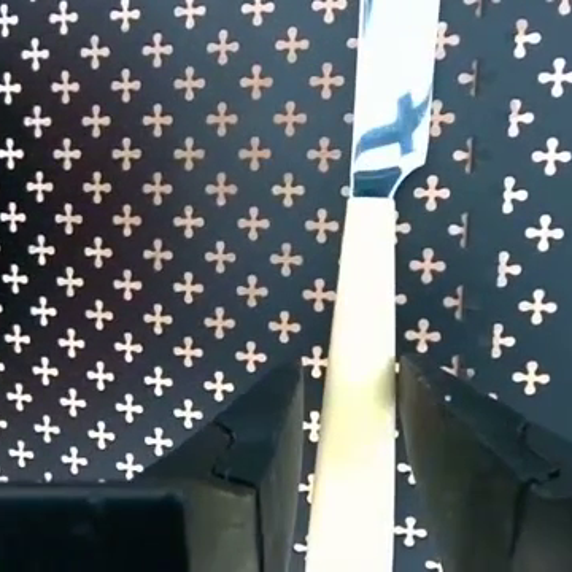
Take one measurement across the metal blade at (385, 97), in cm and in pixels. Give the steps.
Real size ~ 1.7 cm
Opposite edges: (354, 95), (430, 100)
Apparent size = sqrt((430 - 354)**2 + (100 - 95)**2) = 76 px
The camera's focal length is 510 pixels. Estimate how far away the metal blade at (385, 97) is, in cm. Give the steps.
Depth = focal length * real size / apparent size = 510 * 1.7 / 76 = 11.4 cm
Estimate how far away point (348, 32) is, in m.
0.11
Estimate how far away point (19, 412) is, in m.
0.14
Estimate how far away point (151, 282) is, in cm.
12.9
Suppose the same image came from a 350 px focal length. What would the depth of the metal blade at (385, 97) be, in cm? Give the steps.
Depth = focal length * real size / apparent size = 350 * 1.7 / 76 = 7.8 cm
